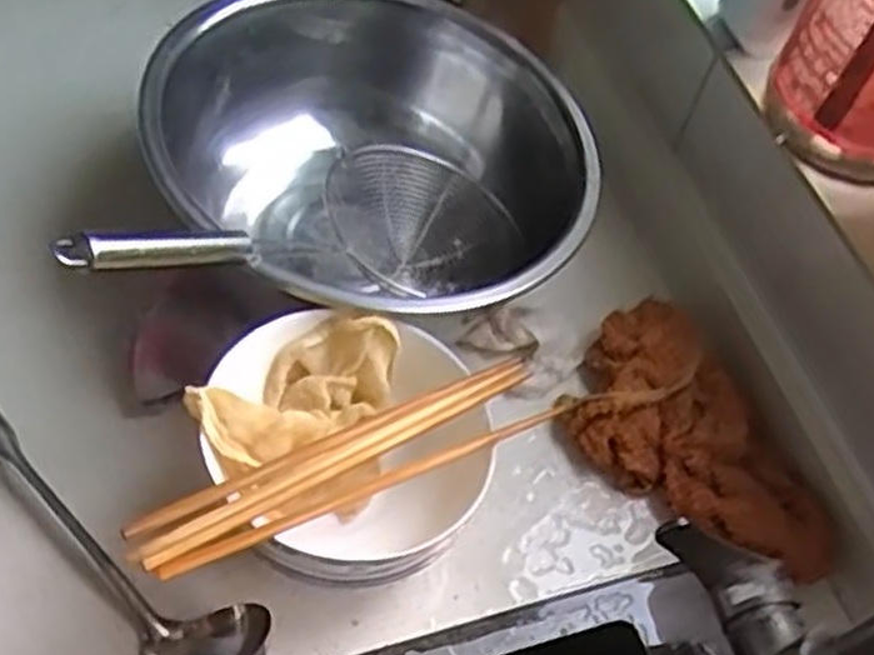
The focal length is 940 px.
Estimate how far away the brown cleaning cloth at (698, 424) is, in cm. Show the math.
Endpoints: (615, 310), (814, 584)
Real size ≈ 21.6 cm
Size in pixels = √((814 - 615)² + (584 - 310)²) = 339 px
Depth = focal length · real size / size in pixels = 940 · 21.6 / 339 = 59.9 cm
